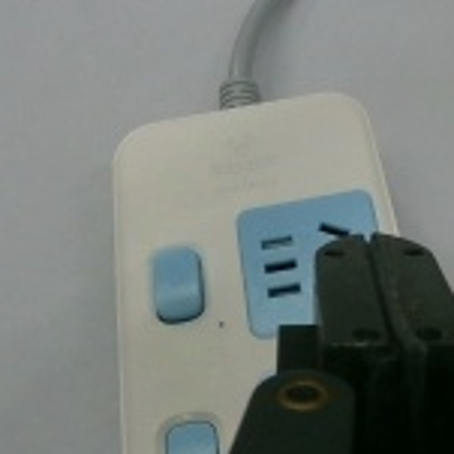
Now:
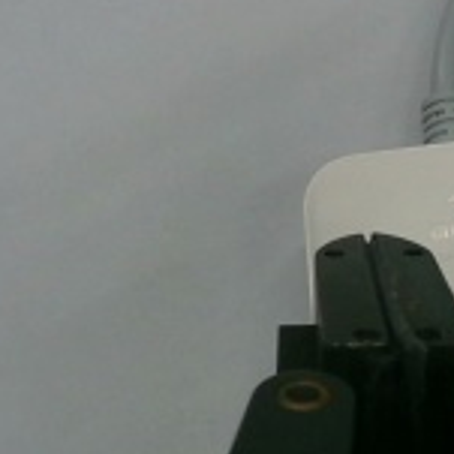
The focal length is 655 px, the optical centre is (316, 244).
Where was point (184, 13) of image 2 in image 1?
[40, 38]
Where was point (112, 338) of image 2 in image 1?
out of view
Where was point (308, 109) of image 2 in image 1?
[139, 107]
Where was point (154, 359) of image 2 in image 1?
[3, 311]
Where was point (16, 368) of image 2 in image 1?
out of view
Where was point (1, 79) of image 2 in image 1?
out of view
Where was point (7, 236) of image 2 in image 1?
out of view
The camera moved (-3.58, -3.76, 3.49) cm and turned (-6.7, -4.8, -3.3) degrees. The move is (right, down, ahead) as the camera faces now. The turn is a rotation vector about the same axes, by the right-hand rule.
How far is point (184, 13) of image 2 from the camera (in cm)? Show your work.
In image 1: (40, 38)
Lens distortion: small
With the camera's turn undone = (40, 38) rotated by (6.7, 4.8, 3.3) degrees = (106, -56)
Shift in x = 106 - 184 = -78 px
Pixels from centre = 106 - 316 = -210 px
Depth = (focal length * move right - pixels from centre * move ahead) / shift = (655 * (-3.58) - (-210) * 3.49) / (-78) = (-2344.9 - (-732.9)) / (-78) = -1612 / (-78) = 20.7 cm
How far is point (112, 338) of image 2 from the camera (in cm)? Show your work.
In image 1: out of view, so can't triangulate
Depth ~ 17.0 cm
